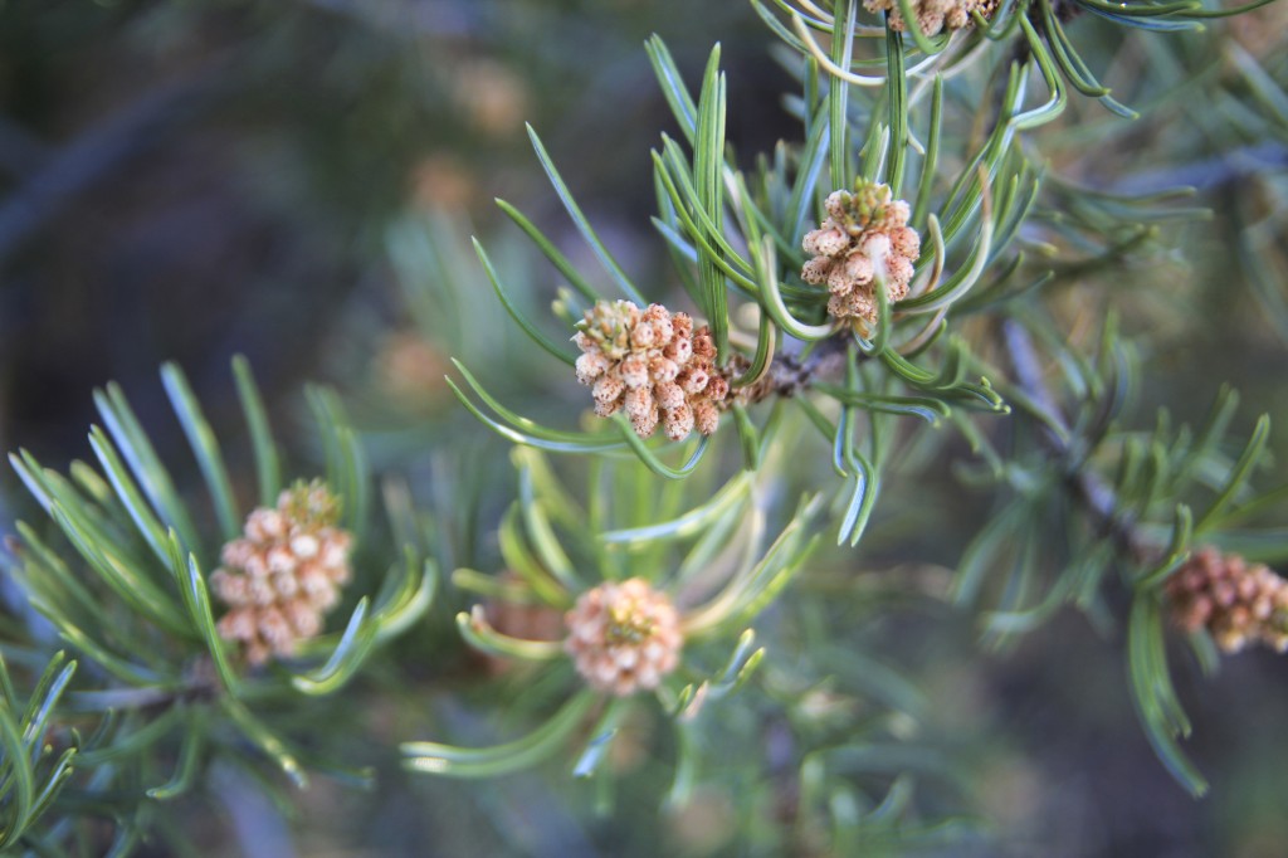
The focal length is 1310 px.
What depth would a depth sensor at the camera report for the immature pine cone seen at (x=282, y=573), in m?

I'd say 0.176 m.

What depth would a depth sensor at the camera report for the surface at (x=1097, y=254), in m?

I'd say 0.201 m.

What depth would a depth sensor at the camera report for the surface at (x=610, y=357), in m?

I'd say 0.146 m.

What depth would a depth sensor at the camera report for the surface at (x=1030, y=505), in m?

I'd say 0.196 m.

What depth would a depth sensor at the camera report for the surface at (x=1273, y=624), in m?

I'd say 0.174 m.

